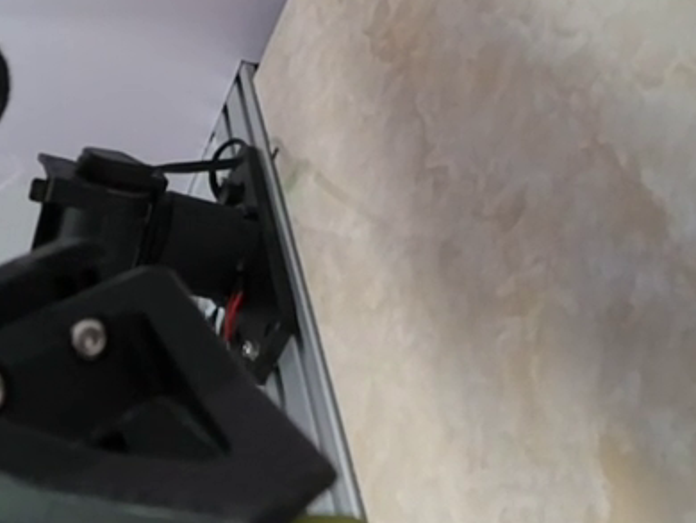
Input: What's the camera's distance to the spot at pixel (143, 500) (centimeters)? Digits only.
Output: 10.8
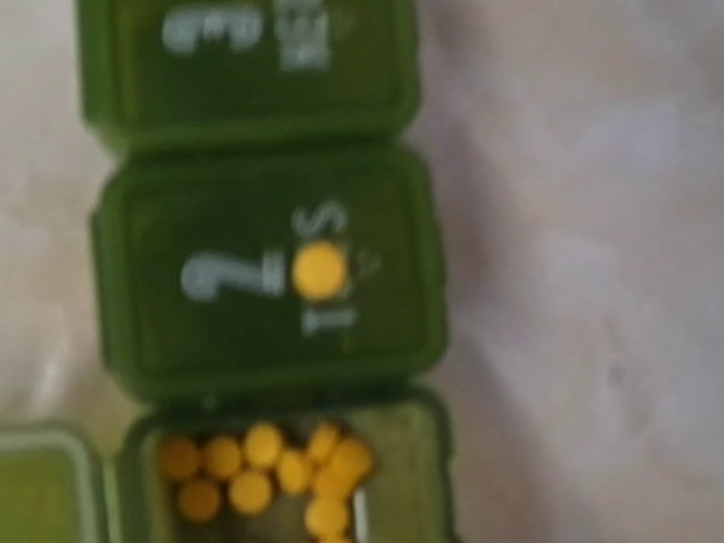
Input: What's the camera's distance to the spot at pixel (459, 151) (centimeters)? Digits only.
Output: 14.5
